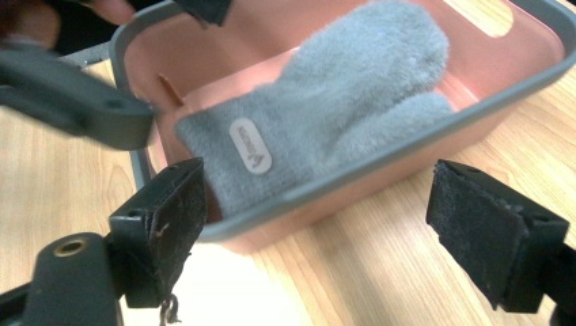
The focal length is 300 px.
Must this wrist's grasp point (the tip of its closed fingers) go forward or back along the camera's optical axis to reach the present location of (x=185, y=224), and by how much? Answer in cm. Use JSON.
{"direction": "back", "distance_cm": 3.2}

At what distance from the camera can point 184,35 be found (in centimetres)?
25.1

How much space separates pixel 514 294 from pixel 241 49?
27.8 centimetres

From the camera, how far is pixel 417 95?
208mm

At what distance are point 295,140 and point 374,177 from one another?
0.054 m

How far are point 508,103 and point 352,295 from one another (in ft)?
0.486

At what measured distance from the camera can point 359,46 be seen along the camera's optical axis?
211 millimetres

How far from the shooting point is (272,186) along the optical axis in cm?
17.8

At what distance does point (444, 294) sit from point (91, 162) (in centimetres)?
30.8

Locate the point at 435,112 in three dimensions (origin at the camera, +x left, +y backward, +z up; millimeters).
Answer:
(-100, -199, 34)

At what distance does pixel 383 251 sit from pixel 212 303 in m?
0.125

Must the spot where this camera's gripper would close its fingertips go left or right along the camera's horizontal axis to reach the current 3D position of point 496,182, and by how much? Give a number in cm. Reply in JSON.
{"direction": "right", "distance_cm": 4.5}

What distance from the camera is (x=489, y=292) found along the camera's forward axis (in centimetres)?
7.1

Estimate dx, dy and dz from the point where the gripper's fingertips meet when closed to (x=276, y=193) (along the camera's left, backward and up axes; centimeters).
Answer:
(1.5, -6.5, -1.2)

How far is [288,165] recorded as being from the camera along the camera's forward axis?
183 millimetres

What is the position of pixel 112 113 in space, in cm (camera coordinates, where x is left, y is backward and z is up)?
(4.9, -8.1, 1.4)

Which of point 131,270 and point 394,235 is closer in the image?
point 131,270

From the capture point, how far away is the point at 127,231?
62 mm

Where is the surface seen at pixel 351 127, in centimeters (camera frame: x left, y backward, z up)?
(-4.3, -19.9, 2.4)

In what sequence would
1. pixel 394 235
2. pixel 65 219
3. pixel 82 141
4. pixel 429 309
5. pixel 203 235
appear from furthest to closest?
pixel 82 141
pixel 65 219
pixel 394 235
pixel 429 309
pixel 203 235

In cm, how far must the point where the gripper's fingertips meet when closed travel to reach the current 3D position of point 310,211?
7.6

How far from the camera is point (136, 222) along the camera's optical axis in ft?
0.201

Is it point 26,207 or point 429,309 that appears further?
point 26,207

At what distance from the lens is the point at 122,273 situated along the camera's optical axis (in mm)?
64

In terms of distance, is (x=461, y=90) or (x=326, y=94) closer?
(x=326, y=94)

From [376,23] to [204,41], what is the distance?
148 millimetres

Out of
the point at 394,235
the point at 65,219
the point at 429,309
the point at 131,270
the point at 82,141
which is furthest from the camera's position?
the point at 82,141
